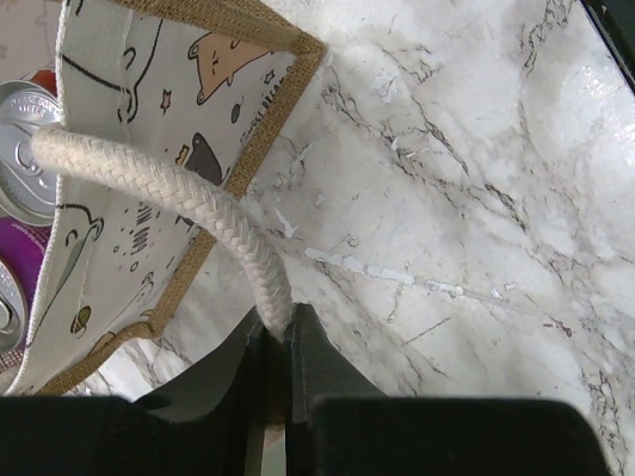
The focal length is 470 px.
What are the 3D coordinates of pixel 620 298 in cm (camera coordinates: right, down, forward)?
(14.8, 3.0, 23.0)

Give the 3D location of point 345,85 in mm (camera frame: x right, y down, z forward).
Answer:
(14, -79, 246)

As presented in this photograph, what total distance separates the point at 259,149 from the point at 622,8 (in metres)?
0.179

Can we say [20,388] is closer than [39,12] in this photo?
Yes

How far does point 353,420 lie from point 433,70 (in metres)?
0.226

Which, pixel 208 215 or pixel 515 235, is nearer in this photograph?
pixel 208 215

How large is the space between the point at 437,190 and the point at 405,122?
3.8cm

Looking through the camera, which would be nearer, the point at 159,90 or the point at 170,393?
the point at 170,393

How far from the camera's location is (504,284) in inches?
9.62

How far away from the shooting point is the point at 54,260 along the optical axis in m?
0.135

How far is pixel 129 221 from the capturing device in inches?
6.61

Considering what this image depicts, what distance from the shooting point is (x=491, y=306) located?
0.249 meters

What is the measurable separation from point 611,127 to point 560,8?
0.057 meters

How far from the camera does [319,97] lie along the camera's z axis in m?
0.251

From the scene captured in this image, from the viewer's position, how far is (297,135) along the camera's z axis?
25.9 centimetres

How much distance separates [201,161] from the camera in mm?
209

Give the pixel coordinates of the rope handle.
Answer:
(174,193)

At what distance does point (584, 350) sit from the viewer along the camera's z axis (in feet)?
0.786
